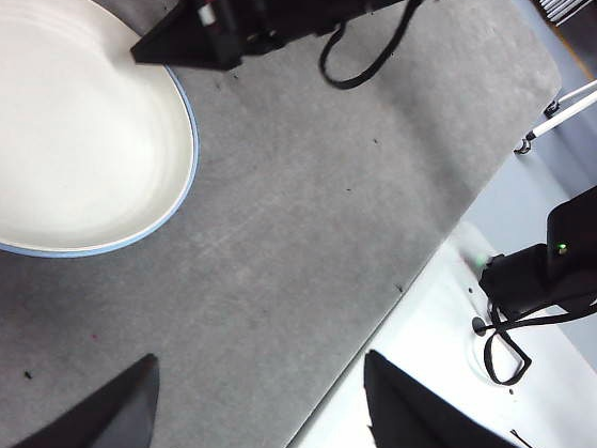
The forward distance from the fingertips along the gripper's axis to the white plate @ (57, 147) is 22 centimeters.
The off-center distance of the white plate from the gripper centerline is 14 centimeters left.
To line the gripper up with the white plate in its own frame, it must move 2 centimeters up.
